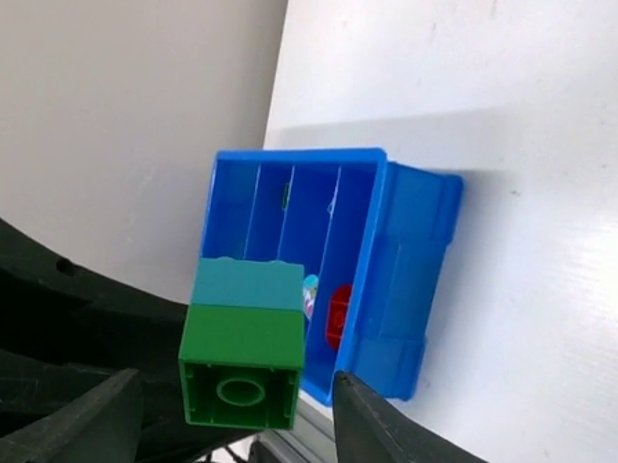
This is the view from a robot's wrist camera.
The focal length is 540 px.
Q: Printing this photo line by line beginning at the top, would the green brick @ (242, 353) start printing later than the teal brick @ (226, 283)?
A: yes
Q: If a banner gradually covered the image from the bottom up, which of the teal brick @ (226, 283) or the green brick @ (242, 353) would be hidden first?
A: the green brick
